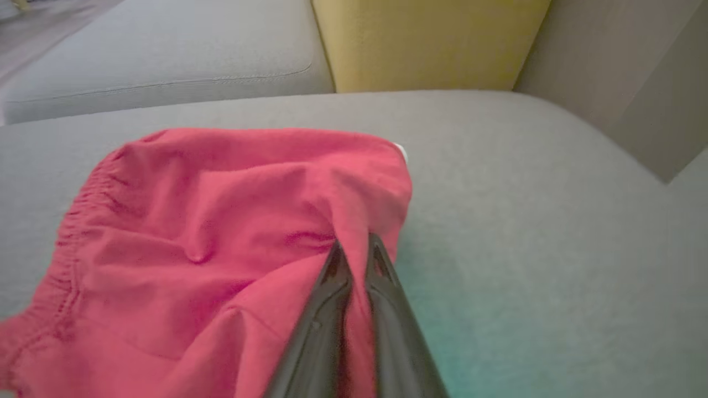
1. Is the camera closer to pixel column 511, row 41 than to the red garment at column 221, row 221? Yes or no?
no
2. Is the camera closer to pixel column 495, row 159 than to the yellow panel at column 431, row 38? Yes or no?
yes
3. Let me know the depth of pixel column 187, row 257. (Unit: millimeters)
Around 112 millimeters.
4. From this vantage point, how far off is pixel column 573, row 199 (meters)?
About 0.205 meters.
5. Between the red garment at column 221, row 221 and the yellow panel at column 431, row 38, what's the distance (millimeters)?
That's roughly 392 millimeters.
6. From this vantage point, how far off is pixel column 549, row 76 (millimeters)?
I'd estimate 399 millimeters.
